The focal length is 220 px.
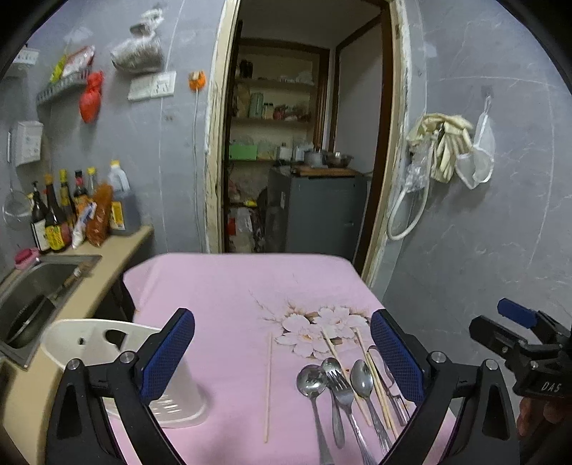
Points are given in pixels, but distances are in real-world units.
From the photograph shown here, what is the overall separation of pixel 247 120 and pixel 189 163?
1.400m

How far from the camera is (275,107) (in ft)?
5.600

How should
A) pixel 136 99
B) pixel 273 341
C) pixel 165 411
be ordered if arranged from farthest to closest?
pixel 136 99 > pixel 273 341 > pixel 165 411

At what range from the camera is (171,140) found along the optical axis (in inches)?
23.24

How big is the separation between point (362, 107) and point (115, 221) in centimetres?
151.3

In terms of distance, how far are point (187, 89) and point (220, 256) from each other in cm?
55.4

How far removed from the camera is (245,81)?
1507 mm

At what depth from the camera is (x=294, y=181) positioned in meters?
1.096

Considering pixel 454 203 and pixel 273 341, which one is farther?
pixel 454 203

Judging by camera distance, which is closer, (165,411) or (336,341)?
(165,411)

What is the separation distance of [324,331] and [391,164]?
2.484 feet

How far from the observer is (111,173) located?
1.718ft

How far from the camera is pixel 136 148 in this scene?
0.569 metres

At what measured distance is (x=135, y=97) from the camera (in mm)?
476

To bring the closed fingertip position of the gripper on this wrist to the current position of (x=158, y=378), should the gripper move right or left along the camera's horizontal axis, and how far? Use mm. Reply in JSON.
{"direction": "left", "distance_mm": 49}

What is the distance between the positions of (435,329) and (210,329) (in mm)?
845

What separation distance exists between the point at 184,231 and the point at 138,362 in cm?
75.2

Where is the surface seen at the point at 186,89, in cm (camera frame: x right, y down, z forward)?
(-30.8, -51.4, 52.0)

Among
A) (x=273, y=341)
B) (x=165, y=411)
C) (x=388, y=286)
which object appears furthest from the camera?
(x=388, y=286)

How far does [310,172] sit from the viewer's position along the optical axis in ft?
3.741

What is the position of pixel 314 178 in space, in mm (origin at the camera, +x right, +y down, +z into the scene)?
(170, -375, 1121)

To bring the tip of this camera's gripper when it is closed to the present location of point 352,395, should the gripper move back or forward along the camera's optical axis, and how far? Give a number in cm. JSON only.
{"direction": "forward", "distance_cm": 10.2}

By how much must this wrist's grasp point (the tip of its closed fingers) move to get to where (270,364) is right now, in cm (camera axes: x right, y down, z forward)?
(-1.7, 13.5, 16.5)

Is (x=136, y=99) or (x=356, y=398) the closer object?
(x=356, y=398)

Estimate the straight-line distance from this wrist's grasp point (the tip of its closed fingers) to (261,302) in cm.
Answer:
30.3

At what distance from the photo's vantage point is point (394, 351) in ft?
0.266

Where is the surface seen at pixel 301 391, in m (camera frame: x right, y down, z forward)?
(0.025, 0.190, 0.249)
